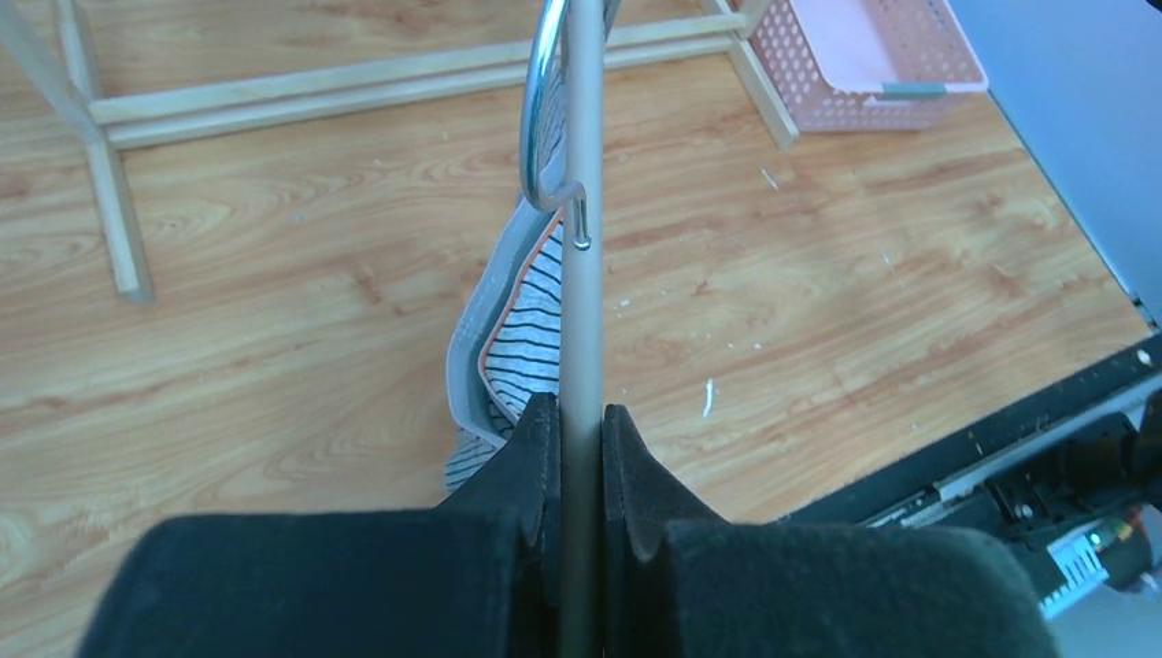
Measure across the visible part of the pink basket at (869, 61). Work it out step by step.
Real size ≈ 23.0 cm
Opposite edges: (763, 65), (980, 65)
Size in pixels = 980 - 763 = 217 px
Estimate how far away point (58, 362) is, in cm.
39.0
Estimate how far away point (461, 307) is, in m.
0.47
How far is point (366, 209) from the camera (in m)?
0.48
